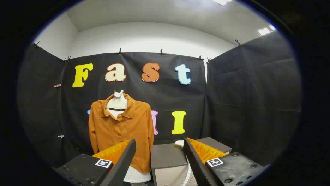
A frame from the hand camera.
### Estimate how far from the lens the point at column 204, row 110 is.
That's 113.2 cm.

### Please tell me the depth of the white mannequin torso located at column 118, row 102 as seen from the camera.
It's 56.0 cm away.

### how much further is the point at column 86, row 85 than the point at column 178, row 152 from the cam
31.3 cm farther.

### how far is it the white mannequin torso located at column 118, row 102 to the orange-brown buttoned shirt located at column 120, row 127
roughly 18.2 cm

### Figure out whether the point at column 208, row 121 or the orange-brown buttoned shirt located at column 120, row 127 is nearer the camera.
Going with the orange-brown buttoned shirt located at column 120, row 127.

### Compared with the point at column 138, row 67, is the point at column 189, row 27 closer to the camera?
nope

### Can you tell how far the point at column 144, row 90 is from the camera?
Looks like 101.7 cm.

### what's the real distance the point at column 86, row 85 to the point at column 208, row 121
Just about 151.7 cm.

